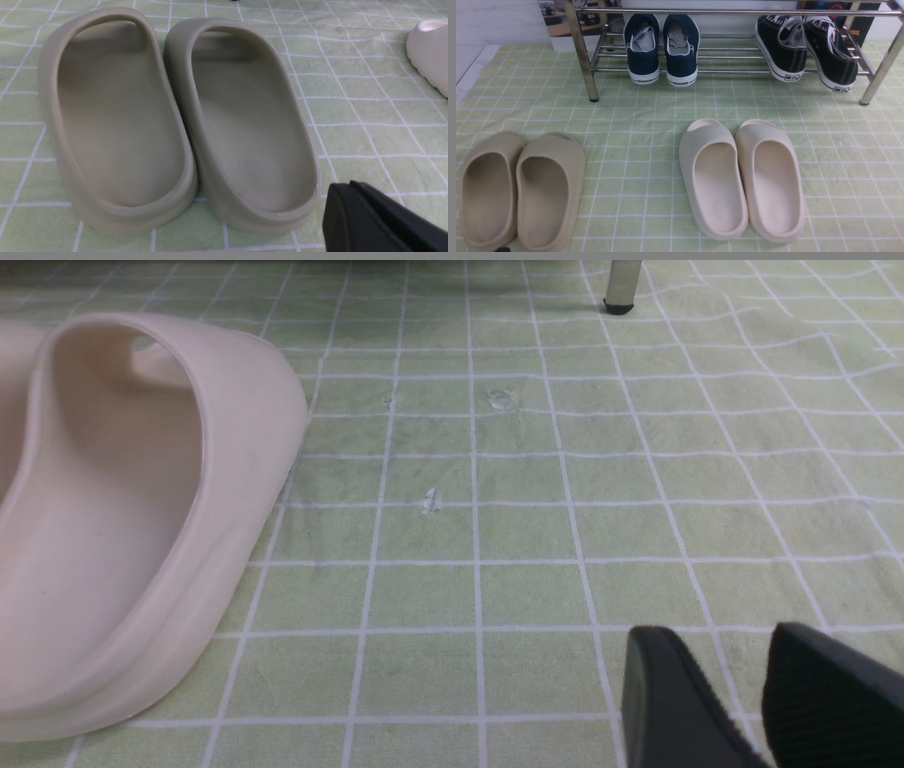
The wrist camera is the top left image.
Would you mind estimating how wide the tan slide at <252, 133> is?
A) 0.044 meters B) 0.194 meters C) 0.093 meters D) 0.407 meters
C)
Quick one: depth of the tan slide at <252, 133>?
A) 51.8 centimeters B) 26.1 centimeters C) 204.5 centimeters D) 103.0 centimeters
B)
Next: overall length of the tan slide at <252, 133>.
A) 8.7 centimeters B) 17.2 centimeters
B)
